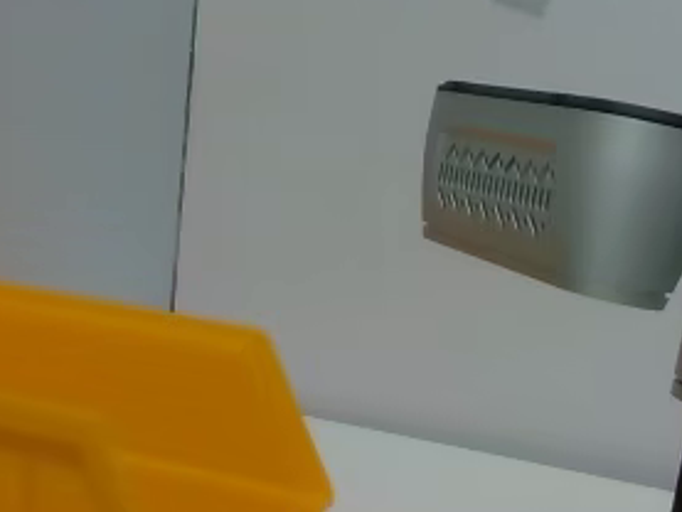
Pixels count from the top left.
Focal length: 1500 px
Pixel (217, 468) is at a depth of 60cm.
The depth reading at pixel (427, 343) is 88cm.
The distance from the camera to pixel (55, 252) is 79cm.
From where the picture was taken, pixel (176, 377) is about 60cm away.
